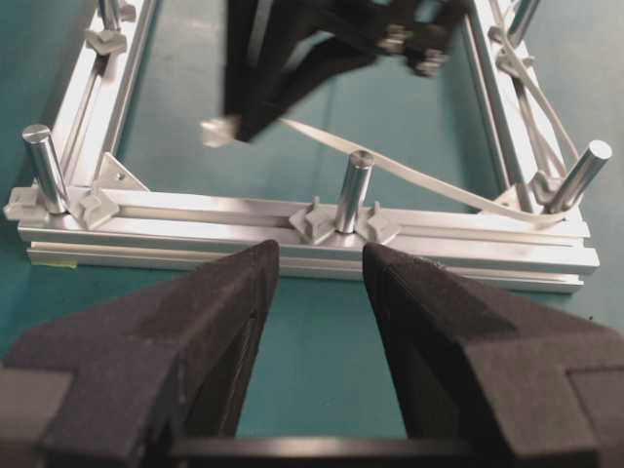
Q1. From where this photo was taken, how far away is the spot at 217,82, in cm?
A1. From the look of it, the spot at 217,82 is 42.3 centimeters from the camera.

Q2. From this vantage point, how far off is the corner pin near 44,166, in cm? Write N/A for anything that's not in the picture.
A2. The corner pin near 44,166 has a depth from the camera of 28.6 centimeters.

